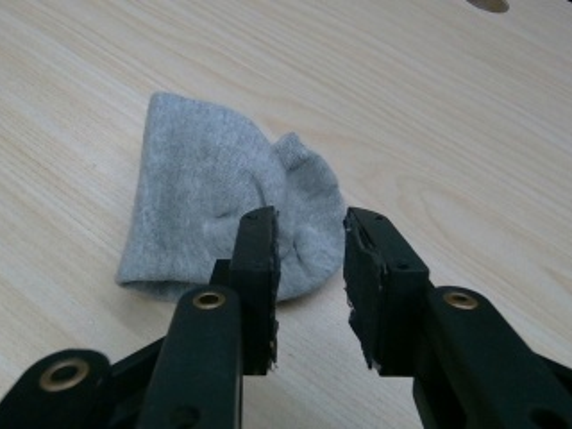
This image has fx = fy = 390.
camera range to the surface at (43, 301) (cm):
13.5
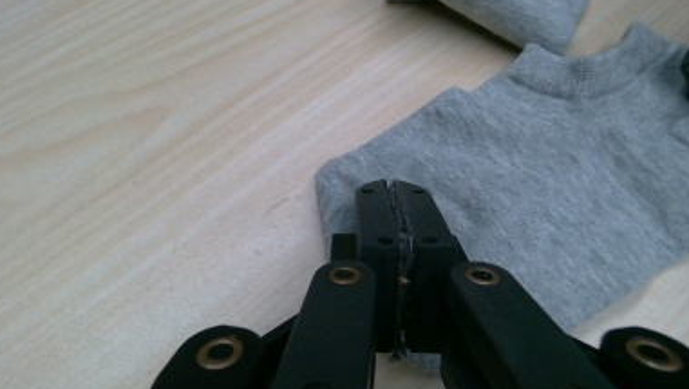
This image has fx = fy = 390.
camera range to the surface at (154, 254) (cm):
11.7
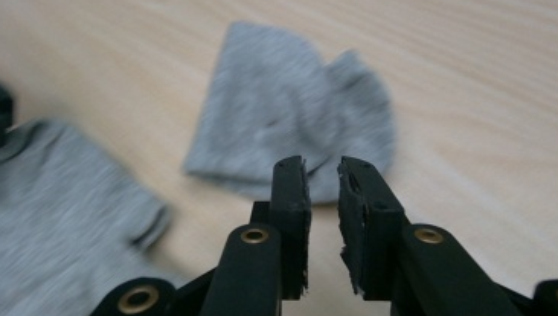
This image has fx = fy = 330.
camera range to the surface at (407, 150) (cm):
15.3
